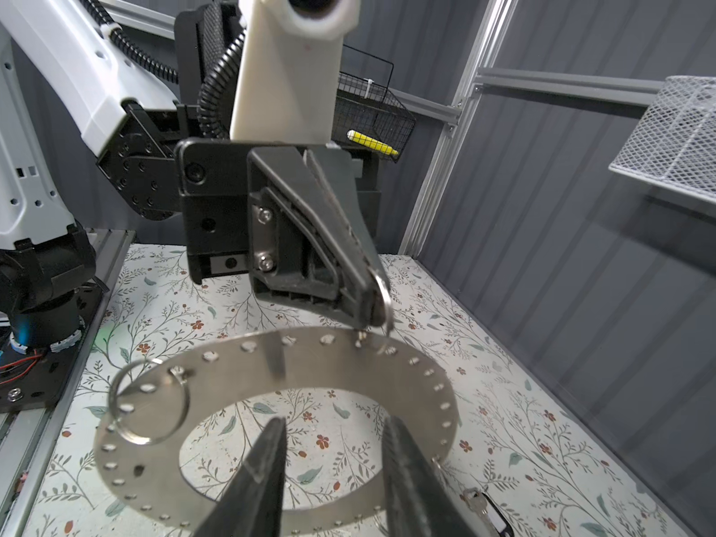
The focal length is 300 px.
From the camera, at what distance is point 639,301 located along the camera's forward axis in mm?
501

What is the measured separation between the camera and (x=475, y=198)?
30.39 inches

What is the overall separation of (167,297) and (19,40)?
363 mm

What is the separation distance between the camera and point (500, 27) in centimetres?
69.5

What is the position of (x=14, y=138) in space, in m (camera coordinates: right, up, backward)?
(-0.321, 0.114, -0.255)

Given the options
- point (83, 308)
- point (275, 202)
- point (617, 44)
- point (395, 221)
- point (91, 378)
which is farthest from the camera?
point (395, 221)

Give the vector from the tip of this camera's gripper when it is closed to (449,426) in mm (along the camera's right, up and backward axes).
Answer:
(41, -5, -19)

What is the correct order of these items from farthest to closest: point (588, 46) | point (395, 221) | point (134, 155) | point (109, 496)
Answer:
point (395, 221) → point (588, 46) → point (109, 496) → point (134, 155)

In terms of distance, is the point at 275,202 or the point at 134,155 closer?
the point at 275,202

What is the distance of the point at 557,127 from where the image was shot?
60.2 centimetres

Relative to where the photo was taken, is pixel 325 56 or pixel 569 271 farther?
pixel 569 271

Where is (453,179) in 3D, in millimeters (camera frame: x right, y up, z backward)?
(256, 227, -835)

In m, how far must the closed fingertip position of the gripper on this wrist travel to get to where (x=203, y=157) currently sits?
0.108

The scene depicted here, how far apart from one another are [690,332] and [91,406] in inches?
30.39

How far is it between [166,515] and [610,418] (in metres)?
0.659

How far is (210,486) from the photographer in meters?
0.298

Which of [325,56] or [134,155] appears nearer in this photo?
[325,56]

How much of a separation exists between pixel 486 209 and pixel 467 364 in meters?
0.357

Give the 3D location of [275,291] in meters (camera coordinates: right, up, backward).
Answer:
(-0.037, -0.009, -0.132)

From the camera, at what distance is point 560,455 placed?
0.466 meters

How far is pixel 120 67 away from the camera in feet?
0.672

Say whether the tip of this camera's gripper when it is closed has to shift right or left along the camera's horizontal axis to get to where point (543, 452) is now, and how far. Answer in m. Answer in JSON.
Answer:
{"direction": "right", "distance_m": 0.274}

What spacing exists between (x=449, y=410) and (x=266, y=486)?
0.223 ft

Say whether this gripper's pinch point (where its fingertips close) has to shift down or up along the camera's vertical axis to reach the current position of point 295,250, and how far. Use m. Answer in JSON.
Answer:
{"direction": "up", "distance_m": 0.056}

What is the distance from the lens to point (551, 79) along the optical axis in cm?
58.7

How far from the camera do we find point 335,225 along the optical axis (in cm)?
9.9

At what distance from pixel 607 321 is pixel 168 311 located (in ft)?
2.370
